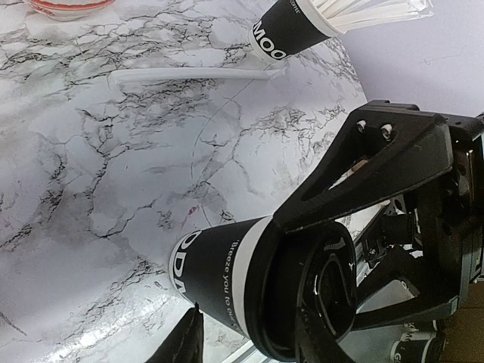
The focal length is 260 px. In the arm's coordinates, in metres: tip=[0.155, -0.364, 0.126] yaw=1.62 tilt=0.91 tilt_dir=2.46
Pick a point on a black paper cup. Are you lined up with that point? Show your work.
Black paper cup: pixel (293, 26)
Going straight down, the gripper lands at: (151, 279)
Offset right in the picture: about 0.114 m
Offset up in the picture: about 0.264 m
Picture right, in the arm's axes = (cos(yaw), sin(yaw)) = (cos(1.62), sin(1.62)) = (-0.049, 0.999)
Picture up, in the arm's axes = (-sin(yaw), cos(yaw)) = (-0.999, -0.049)
Move = offset right * picture right + offset up * picture up = 0.114 * (-0.049, 0.999) + 0.264 * (-0.999, -0.049) = (-0.269, 0.101) m
Target = tip + move = (0.155, -0.364) + (-0.269, 0.101) = (-0.114, -0.263) m
Distance to move = sqrt((-0.269)^2 + 0.101^2) = 0.287 m
Lined up (within 0.02 m)? 0.287 >= 0.02, so no
